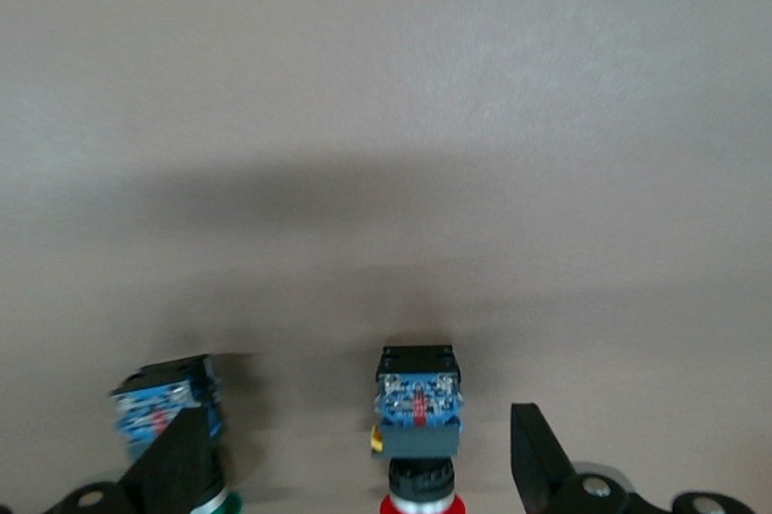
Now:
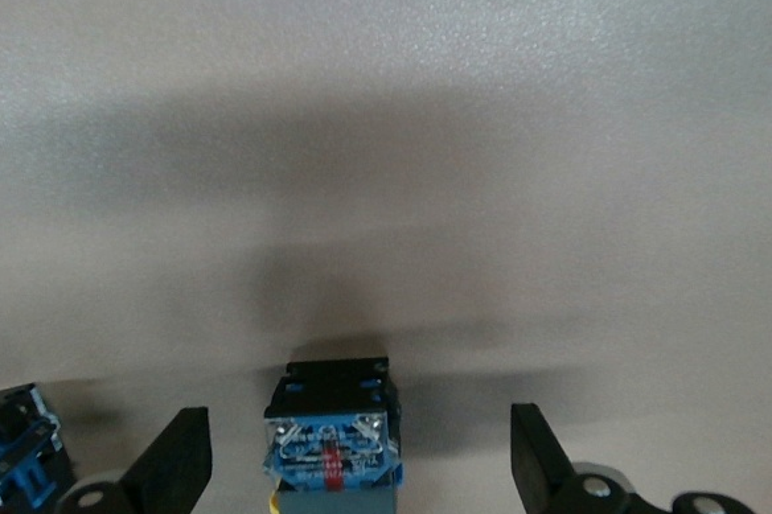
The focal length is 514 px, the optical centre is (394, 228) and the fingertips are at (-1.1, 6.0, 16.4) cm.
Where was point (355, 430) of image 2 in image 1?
[436, 385]
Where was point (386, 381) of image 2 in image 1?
[453, 357]
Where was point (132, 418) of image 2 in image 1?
[272, 382]
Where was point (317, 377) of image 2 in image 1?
[407, 353]
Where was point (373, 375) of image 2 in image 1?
[444, 354]
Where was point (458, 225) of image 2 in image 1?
[505, 241]
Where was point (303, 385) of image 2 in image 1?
[397, 358]
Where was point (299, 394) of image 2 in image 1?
[397, 362]
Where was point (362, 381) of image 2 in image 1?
[438, 357]
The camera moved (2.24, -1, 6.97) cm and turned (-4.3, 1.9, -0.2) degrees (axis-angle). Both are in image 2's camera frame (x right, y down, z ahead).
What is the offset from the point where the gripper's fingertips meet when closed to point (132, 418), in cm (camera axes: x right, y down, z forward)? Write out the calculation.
Match in image 1: (272, 382)
Lens distortion: small
Without the rotation = (272, 382) rotated by (4.3, -1.9, 0.2) degrees = (256, 341)
Shift in x = 256 - 132 = 124 px
Pixels from centre = 256 - 394 = -138 px
Depth = (focal length * move right - pixels from centre * move ahead) / shift = (514 * 2.24 - (-138) * 6.97) / 124 = (1151.36 - (-961.86)) / 124 = 2113.22 / 124 = 17.0 cm
Right of the camera ≈ -8.8 cm
Down from the camera ≈ 6.4 cm
From the fingertips = (right, down, depth) - fingertips = (-8.8, 6.4, 17.0) - (-1.1, 6.0, 16.4) = (-7.7, 0.4, 0.6) cm
If I closed now, would that point be between the fingertips? no
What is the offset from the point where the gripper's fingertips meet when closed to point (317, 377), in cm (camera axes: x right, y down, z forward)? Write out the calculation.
Match in image 1: (407, 353)
Lens distortion: small
Without the rotation = (407, 353) rotated by (4.3, -1.9, 0.2) degrees = (390, 313)
Shift in x = 390 - 317 = 73 px
Pixels from centre = 390 - 394 = -4 px
Depth = (focal length * move right - pixels from centre * move ahead) / shift = (514 * 2.24 - (-4) * 6.97) / 73 = (1151.36 - (-27.88)) / 73 = 1179.24 / 73 = 16.2 cm
Right of the camera = (x - centre x) * depth / focal length = (317 - 394) * 16.2 / 514 = -2.4 cm
Down from the camera = (y - centre y) * depth / focal length = (377 - 228) * 16.2 / 514 = 4.7 cm
From the fingertips = (right, down, depth) - fingertips = (-2.4, 4.7, 16.2) - (-1.1, 6.0, 16.4) = (-1.3, -1.3, -0.2) cm
If I closed now, would that point be between the fingertips? maybe
